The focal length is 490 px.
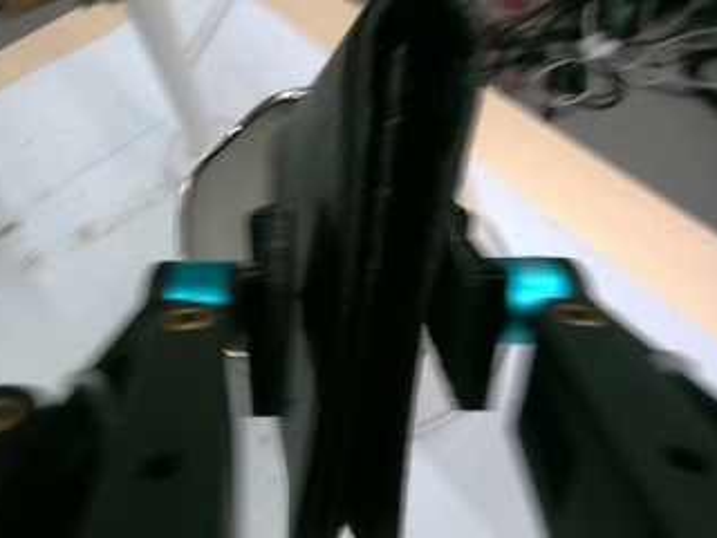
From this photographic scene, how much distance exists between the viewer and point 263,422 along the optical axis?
251 mm

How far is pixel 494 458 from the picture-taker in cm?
24.1

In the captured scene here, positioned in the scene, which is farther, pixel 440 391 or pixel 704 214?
pixel 704 214

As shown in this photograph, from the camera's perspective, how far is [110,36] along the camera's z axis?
0.41 meters

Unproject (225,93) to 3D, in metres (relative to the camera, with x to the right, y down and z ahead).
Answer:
(-0.103, -0.136, 0.368)

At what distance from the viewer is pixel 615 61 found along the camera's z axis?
1.30 metres

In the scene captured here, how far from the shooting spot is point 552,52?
1.31 meters

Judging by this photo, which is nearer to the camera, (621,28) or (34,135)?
(34,135)

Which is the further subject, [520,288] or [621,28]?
[621,28]

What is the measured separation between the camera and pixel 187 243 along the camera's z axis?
217 mm

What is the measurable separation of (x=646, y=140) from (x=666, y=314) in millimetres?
1090

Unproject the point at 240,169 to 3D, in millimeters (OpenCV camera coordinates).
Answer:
(-57, -48, 232)

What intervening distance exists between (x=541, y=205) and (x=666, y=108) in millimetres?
1152

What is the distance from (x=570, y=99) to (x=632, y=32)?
28.9 centimetres

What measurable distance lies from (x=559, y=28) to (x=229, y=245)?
1406 mm

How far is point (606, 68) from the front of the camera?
1295 mm

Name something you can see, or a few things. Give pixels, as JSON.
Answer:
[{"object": "case", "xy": [379, 169]}]

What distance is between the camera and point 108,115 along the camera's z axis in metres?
0.36
